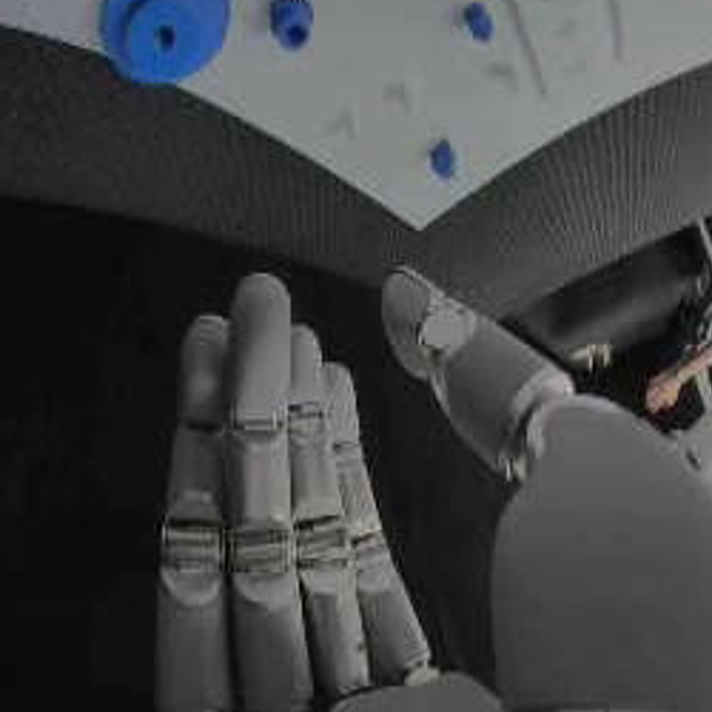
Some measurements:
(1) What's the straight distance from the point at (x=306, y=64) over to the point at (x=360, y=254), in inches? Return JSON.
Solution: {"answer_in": 8.9}
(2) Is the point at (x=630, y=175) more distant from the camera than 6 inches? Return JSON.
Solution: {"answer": true}
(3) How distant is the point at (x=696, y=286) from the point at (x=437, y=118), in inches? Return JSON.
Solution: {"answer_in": 60.1}
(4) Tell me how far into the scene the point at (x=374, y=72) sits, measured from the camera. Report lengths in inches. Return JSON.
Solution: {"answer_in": 9.1}
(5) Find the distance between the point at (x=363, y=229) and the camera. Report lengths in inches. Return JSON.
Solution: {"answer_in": 15.3}
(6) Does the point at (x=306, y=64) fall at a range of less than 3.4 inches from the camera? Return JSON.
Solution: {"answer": false}
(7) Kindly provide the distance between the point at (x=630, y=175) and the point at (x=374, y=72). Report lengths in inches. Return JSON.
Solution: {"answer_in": 13.9}
